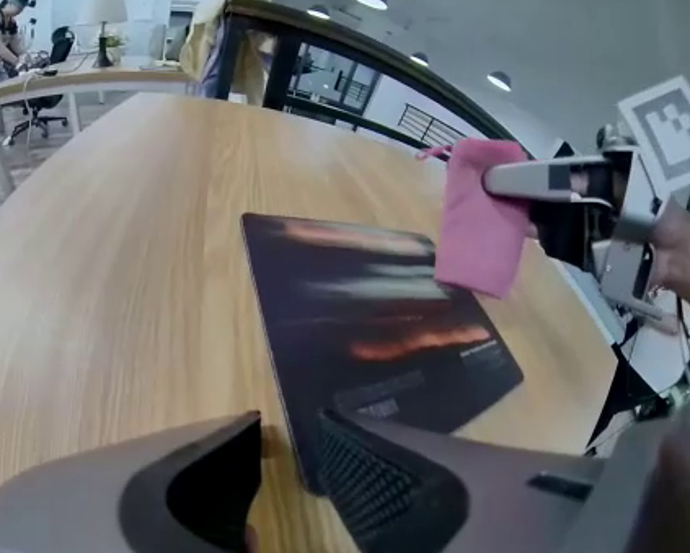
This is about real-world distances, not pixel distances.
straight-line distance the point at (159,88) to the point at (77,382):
42.6in
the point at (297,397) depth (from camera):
4.4in
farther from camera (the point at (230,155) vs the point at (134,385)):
the point at (230,155)
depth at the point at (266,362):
4.6in
